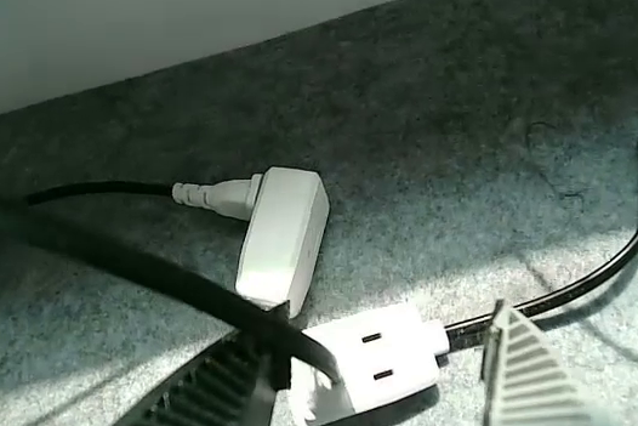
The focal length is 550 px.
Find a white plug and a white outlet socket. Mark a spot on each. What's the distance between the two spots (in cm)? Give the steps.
White plug: at (282, 237), depth: about 18.5 cm
White outlet socket: at (371, 358), depth: about 18.0 cm
Offset across the image: about 5.0 cm
Depth offset = 18.5 - 18.0 = 0.5 cm
Total distance = sqrt(offset across the image^2 + depth offset^2) = sqrt(5.0^2 + 0.5^2) = 5.0 cm
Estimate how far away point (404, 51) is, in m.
0.242
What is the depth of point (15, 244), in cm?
22.8
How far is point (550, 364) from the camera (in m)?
0.105
